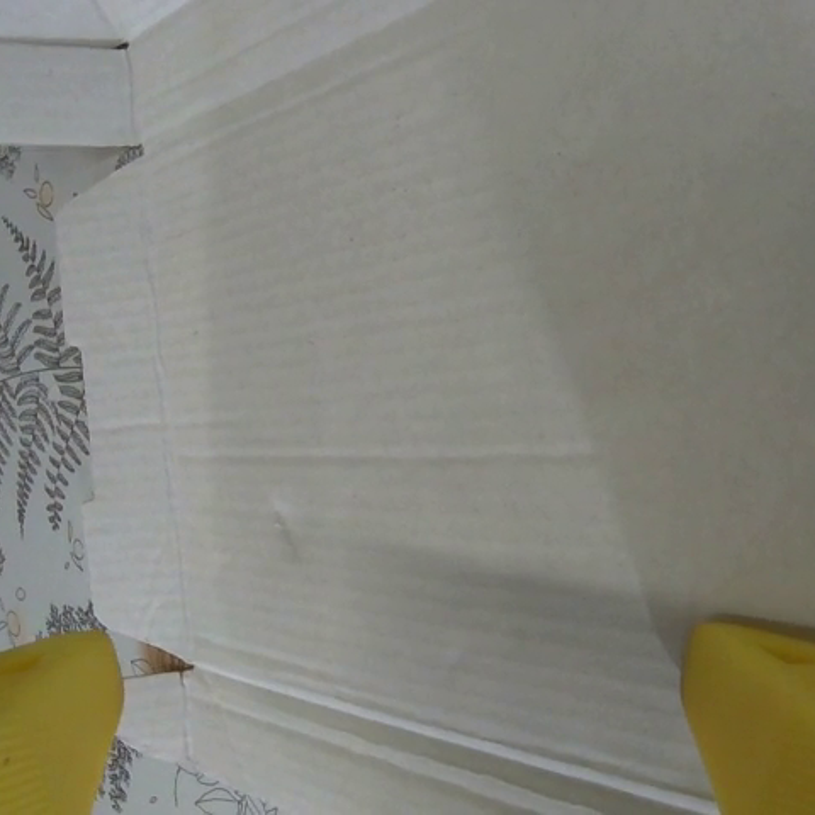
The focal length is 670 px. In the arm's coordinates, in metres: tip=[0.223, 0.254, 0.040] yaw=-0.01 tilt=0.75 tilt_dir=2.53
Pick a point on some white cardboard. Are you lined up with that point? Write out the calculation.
White cardboard: pixel (503, 360)
Spot straight below the gripper: (495, 606)
Offset right in the picture: about 0.003 m
Offset up in the picture: about 0.042 m
Picture right, in the arm's axes = (cos(yaw), sin(yaw)) = (cos(-0.01), sin(-0.01)) = (1.000, -0.010)
Picture up, in the arm's axes = (-sin(yaw), cos(yaw)) = (0.010, 1.000)
Move = offset right * picture right + offset up * picture up = 0.003 * (1.000, -0.010) + 0.042 * (0.010, 1.000) = (0.003, 0.042) m
Goal = tip + move = (0.223, 0.254) + (0.003, 0.042) = (0.226, 0.296) m
Length of the move = sqrt(0.003^2 + 0.042^2) = 0.042 m
Lined up (within 0.02 m)? 0.042 >= 0.02, so no
